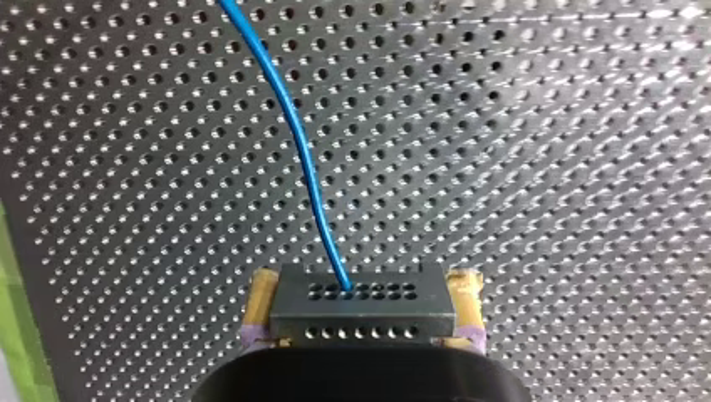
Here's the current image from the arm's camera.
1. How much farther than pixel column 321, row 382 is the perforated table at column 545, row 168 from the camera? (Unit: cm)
29.7 cm
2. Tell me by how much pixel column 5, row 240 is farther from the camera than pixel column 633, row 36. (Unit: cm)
10.1 cm
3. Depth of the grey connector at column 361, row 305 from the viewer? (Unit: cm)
11.2 cm
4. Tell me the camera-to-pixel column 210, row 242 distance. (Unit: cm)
42.0 cm
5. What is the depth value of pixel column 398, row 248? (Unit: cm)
41.1 cm
